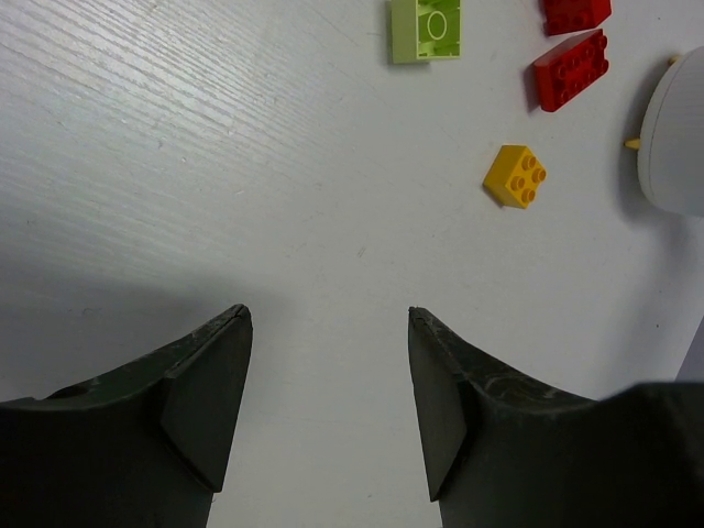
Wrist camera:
**Question:** With col = int(2 * x / width), which index would the yellow-orange lego at [514, 178] get, column 1 or column 0?
**Answer:** Column 1.

**Question:** Which side of the yellow-green lego at [426, 26], right or left from the camera's view, can a gripper come in from sideways with no risk of bumping the small red lego at [573, 65]?
**Answer:** Left.

**Question:** If the yellow-green lego at [426, 26] and the small red lego at [573, 65] were swept leftward together in the camera's view, which of the yellow-green lego at [426, 26] or the small red lego at [573, 65] would be at the back, liable to be bumped from behind?
**Answer:** The small red lego.

**Question:** Suppose a fan blew on the yellow-orange lego at [514, 178] from the side that faces away from the centre of the picture. Which way would it get pushed, left or right?
**Answer:** Left.

